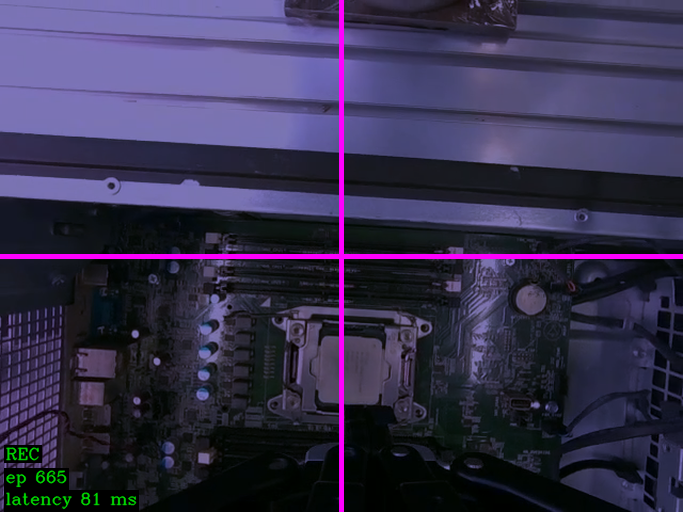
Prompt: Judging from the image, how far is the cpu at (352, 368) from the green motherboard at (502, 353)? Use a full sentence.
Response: Taking depth into account, the cpu at (352, 368) and the green motherboard at (502, 353) are 100mm apart.

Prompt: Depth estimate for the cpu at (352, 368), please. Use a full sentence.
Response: From the look of it, the cpu at (352, 368) is 269mm from the camera.

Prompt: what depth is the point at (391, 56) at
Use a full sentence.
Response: Relative to the camera, the point at (391, 56) sits at a depth of 298mm.

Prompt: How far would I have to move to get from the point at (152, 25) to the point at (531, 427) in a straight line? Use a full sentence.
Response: Measured point to point, the point at (152, 25) and the point at (531, 427) are 379mm apart.

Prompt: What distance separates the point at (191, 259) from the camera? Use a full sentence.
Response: The distance between the lens and the point at (191, 259) is 275mm.

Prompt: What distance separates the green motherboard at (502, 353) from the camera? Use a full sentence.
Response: The green motherboard at (502, 353) lies at roughly 279mm from the camera.

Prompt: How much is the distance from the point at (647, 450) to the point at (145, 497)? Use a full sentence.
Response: The straight-line distance between the point at (647, 450) and the point at (145, 497) is 341mm.

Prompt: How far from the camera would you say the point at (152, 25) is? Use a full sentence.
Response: The range from the camera to the point at (152, 25) is 292mm.

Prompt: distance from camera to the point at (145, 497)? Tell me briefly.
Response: Measured from the camera, the point at (145, 497) is 278mm away.

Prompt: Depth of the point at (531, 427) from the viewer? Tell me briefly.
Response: The point at (531, 427) sits 280mm from the camera.

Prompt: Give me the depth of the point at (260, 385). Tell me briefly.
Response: Measured from the camera, the point at (260, 385) is 277mm away.

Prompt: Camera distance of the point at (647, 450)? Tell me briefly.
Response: The depth of the point at (647, 450) is 287mm.

